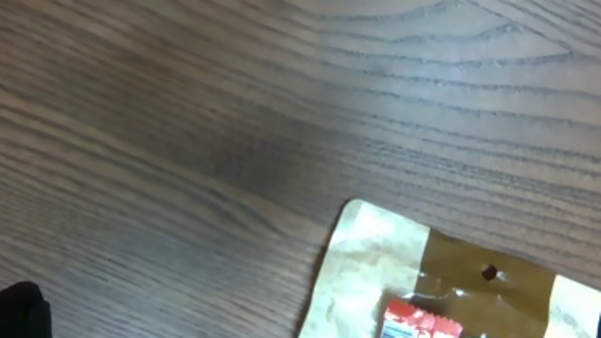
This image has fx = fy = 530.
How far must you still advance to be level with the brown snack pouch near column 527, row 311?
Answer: 11.6 centimeters along the approach axis.
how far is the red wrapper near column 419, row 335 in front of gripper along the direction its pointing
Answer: 9.4 centimeters or so.
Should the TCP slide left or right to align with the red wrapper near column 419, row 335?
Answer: right
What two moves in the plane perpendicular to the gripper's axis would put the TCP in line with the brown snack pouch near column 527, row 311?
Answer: Shift 10.2 centimeters right and 11.8 centimeters down.
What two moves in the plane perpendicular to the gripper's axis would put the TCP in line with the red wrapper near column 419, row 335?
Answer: It's 4.6 centimeters right and 11.0 centimeters down in the gripper's frame.
